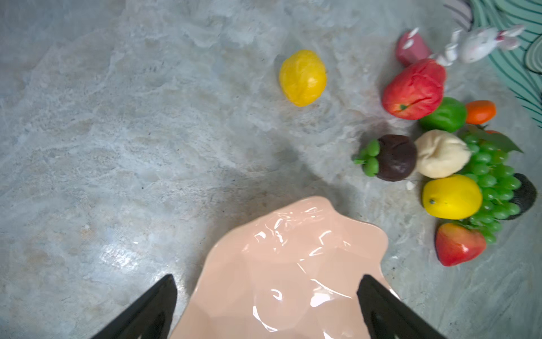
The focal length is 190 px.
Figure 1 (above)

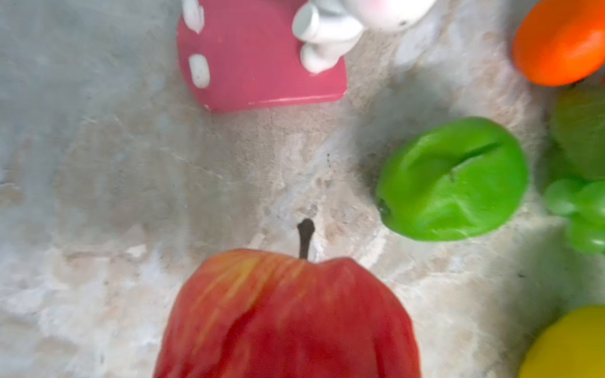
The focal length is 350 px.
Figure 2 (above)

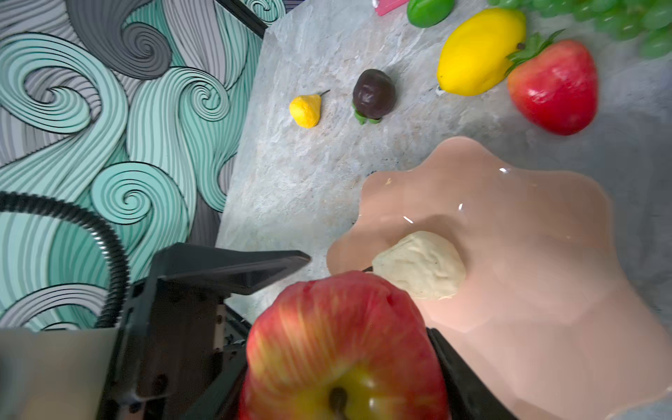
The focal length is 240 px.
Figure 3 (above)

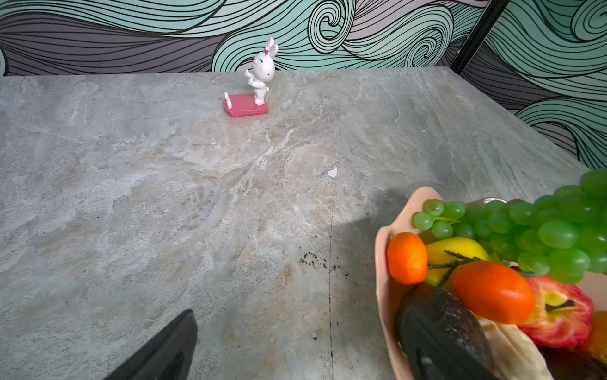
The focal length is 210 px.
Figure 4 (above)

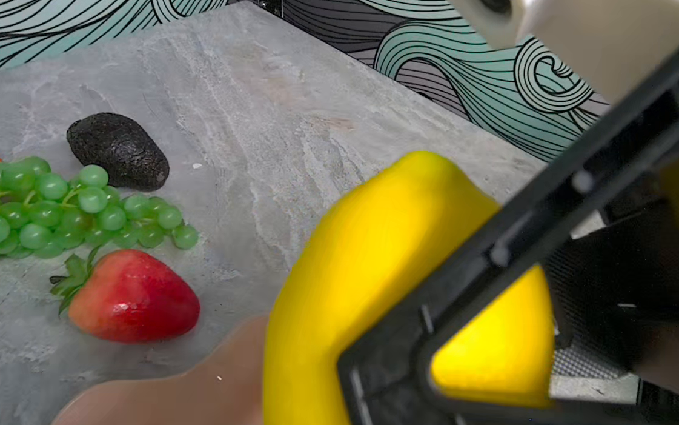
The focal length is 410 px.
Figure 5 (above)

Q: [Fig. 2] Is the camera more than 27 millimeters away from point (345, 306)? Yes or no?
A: Yes
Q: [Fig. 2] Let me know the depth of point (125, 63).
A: About 158 millimeters
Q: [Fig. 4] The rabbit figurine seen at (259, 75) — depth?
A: About 346 millimeters
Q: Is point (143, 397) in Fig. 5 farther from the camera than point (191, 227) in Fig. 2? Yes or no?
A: Yes
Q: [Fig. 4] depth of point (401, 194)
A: About 326 millimeters
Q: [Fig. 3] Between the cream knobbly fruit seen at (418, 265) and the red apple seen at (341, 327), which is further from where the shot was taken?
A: The cream knobbly fruit
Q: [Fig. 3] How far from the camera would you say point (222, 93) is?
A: About 672 millimeters
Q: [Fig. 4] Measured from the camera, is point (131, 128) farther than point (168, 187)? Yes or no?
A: Yes
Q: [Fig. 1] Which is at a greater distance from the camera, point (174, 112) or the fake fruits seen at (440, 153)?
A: The fake fruits seen at (440, 153)
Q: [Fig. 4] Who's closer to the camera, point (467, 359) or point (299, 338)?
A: Point (467, 359)
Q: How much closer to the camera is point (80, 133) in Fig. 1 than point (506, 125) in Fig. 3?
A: 63 millimeters
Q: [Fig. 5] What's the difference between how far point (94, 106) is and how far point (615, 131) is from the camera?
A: About 437 millimeters
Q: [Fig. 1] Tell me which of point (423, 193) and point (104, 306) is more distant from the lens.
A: Point (423, 193)
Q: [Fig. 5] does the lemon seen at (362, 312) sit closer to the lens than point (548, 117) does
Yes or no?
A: Yes
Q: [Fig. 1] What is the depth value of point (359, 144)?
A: About 289 millimeters
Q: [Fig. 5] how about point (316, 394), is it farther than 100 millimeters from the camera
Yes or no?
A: No
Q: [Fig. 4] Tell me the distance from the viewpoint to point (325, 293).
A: About 228 millimeters
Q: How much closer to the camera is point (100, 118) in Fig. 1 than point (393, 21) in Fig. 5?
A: 453 millimeters
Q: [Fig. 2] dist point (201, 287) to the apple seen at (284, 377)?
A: About 23 millimeters
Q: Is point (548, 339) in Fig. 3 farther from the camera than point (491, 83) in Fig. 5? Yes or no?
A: No
